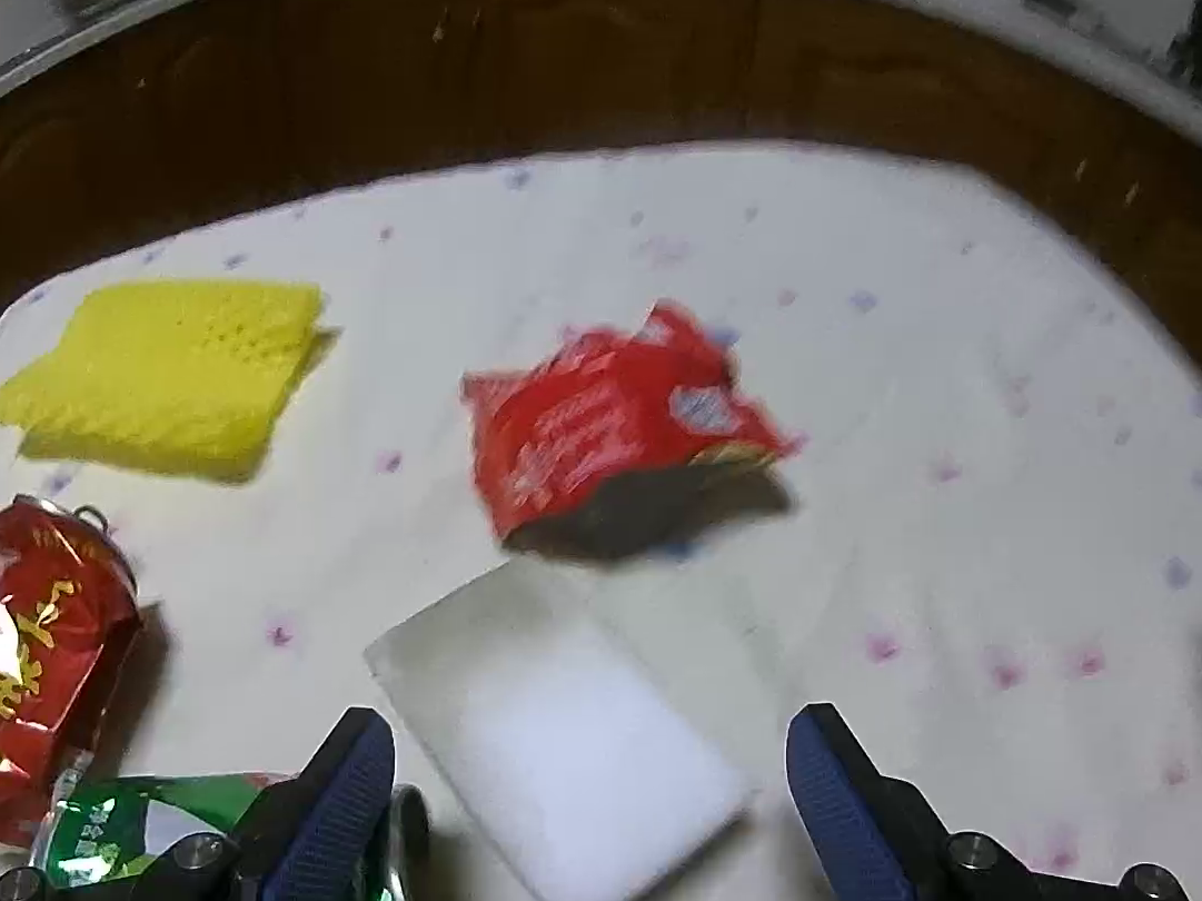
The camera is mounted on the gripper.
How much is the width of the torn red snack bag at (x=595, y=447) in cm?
8.1 cm
